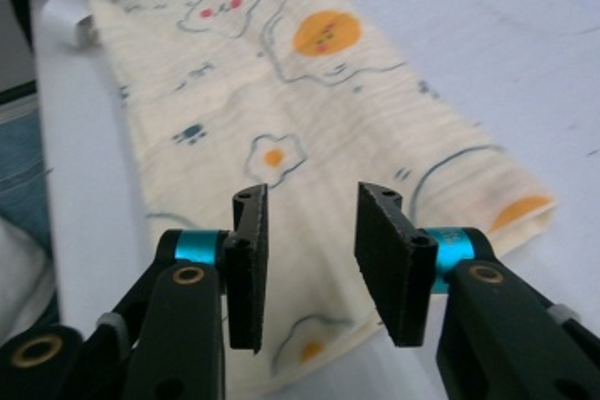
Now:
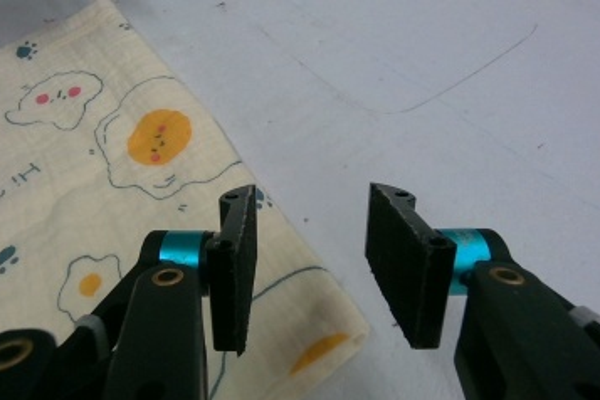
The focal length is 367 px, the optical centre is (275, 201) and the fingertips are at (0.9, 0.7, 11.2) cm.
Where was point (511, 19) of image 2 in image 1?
out of view
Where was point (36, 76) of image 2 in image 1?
out of view
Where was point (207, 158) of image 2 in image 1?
[376, 55]
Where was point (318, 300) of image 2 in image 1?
[494, 176]
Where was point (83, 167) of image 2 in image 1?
[253, 67]
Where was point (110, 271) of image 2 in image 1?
[289, 148]
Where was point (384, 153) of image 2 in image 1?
[557, 68]
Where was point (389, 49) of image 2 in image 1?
out of view
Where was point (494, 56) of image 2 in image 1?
out of view
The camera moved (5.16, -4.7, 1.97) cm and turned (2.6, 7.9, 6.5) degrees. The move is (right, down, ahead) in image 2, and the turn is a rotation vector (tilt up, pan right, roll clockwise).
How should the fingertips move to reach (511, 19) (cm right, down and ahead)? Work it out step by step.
Match in image 1: out of view, so can't triangulate
Depth by eye ≈ 22.3 cm
Right of the camera ≈ 14.6 cm
Down from the camera ≈ -11.2 cm
From the fingertips = (right, down, depth) - fingertips = (14.6, -11.2, 22.3) - (0.9, 0.7, 11.2) = (13.7, -11.9, 11.1) cm
Would closing now pinch that exact spot? no
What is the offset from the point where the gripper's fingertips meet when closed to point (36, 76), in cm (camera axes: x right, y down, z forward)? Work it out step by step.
Match in image 1: out of view, so can't triangulate
Depth by eye ≈ 24.2 cm
Right of the camera ≈ -16.0 cm
Down from the camera ≈ -8.3 cm
From the fingertips = (right, down, depth) - fingertips = (-16.0, -8.3, 24.2) - (0.9, 0.7, 11.2) = (-16.9, -9.0, 13.0) cm
Would closing now pinch that exact spot? no
